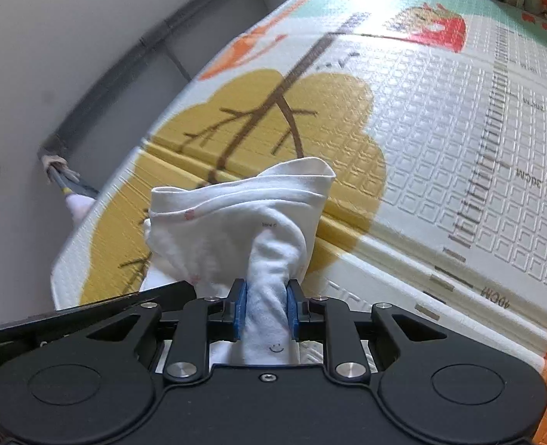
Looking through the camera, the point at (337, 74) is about 0.31 metres away.
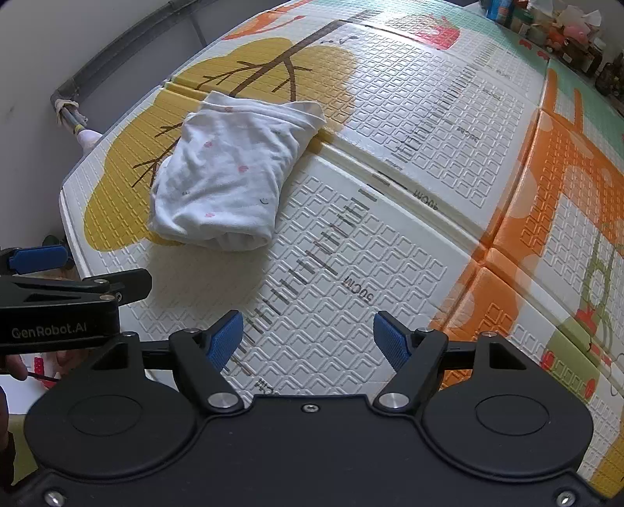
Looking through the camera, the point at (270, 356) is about 0.23 metres away.
